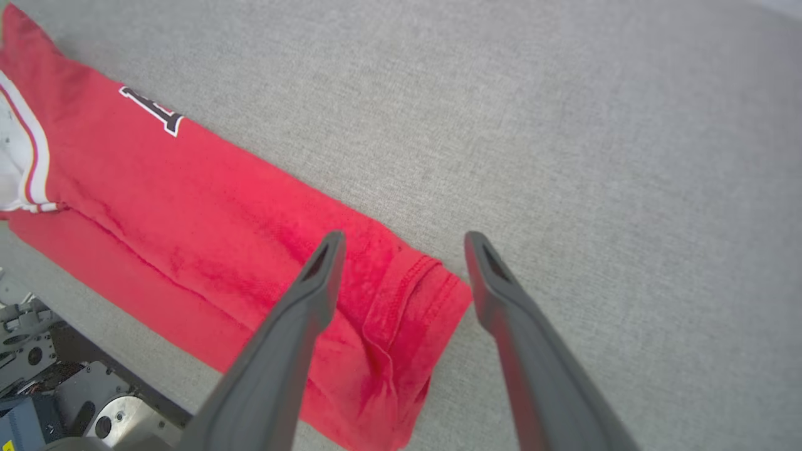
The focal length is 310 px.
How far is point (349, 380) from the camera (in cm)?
16.1
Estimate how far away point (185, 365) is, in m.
0.202
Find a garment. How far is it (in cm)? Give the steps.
Position in the image: (185, 227)
Opposite edges: (146, 324), (250, 153)
Apparent size = √((250 − 146)² + (324 − 153)²) = 200 px
Physical size ≈ 13.0 cm
Distance = focal length × physical size / apparent size = 310 × 13.0 / 200 = 20.1 cm
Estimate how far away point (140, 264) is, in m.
0.198
